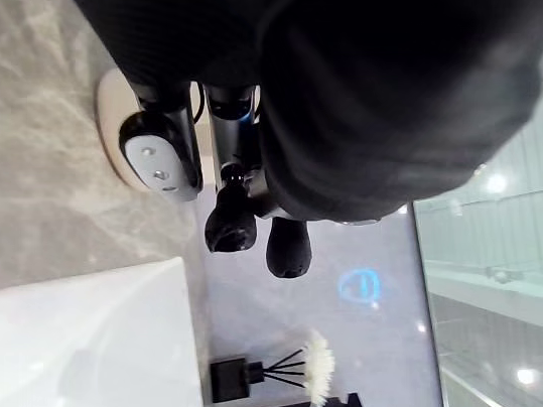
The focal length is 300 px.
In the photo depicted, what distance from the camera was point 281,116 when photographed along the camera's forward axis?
0.204ft

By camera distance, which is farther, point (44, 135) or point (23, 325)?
point (23, 325)

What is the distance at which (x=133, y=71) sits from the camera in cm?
7.5

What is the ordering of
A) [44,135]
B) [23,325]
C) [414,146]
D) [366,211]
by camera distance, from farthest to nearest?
[23,325]
[44,135]
[366,211]
[414,146]

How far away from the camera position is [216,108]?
110 millimetres

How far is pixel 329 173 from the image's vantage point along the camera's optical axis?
6.6 cm

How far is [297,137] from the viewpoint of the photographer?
0.063 metres

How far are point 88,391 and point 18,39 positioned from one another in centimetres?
26.1

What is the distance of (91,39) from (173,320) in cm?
22.0

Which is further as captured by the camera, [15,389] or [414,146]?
[15,389]

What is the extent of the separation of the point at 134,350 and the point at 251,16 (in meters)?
0.280

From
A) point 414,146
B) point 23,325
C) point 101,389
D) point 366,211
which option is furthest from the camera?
point 101,389

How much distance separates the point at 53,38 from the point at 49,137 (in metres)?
0.037

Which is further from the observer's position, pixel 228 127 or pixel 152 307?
pixel 152 307

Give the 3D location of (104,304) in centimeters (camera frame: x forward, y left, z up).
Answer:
(24.5, 13.5, -8.2)

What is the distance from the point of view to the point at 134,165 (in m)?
0.094

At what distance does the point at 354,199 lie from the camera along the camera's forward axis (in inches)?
2.86

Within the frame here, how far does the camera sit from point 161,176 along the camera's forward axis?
0.101 m

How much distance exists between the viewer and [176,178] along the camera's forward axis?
10.4 centimetres

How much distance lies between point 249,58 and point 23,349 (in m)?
0.213

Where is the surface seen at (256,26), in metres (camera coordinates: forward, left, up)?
(0.056, 0.003, 0.031)

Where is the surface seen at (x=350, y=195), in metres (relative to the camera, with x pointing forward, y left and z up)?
(0.072, -0.018, 0.002)

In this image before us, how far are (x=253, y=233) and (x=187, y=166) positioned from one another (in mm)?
32
